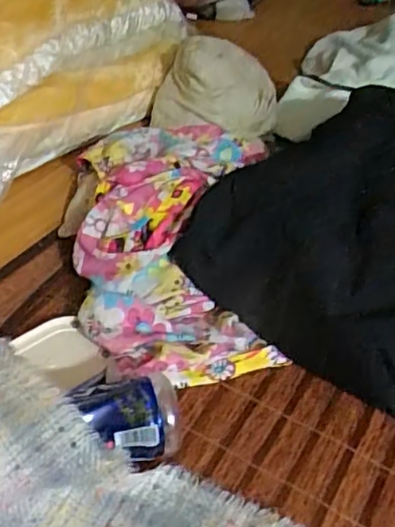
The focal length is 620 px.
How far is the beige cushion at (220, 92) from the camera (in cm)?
77.5
